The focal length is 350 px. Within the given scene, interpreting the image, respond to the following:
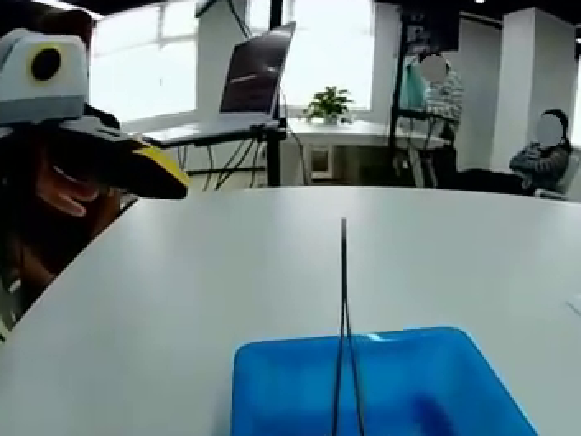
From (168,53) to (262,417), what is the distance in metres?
4.738

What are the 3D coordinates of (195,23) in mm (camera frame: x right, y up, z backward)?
(-1313, 2540, -3891)

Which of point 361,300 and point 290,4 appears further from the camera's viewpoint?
point 290,4

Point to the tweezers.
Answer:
(346,329)

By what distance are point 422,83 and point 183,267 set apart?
1706 mm

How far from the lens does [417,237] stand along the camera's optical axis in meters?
0.429

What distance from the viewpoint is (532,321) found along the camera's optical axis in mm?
242

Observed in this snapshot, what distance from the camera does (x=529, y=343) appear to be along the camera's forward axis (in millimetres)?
215

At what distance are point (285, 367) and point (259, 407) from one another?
25 millimetres

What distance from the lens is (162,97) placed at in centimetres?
414.5

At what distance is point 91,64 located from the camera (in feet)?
12.833

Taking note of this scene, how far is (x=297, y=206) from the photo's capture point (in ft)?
1.839

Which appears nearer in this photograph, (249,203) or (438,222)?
(438,222)

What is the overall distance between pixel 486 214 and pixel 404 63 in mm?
1500

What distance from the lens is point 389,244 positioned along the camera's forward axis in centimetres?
40.7

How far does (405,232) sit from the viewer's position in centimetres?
44.4

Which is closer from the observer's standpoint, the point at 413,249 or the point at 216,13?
the point at 413,249

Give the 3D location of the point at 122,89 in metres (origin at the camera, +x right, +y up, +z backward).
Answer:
(-2.278, 1.788, -4.066)
